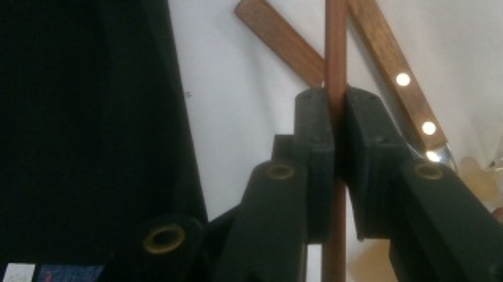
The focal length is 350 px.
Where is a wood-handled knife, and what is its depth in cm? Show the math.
Location: (368, 19)
Endpoints: (386, 81), (410, 69)
Size in the image = √((410 - 386)² + (81 - 69)²) = 27 px
True size ≈ 1.4 cm
Distance from the camera = focal length × true size / size in the image = 350 × 1.4 / 27 = 18.1 cm
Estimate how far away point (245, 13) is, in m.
0.173
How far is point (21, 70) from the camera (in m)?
0.178
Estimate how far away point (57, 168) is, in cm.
17.8
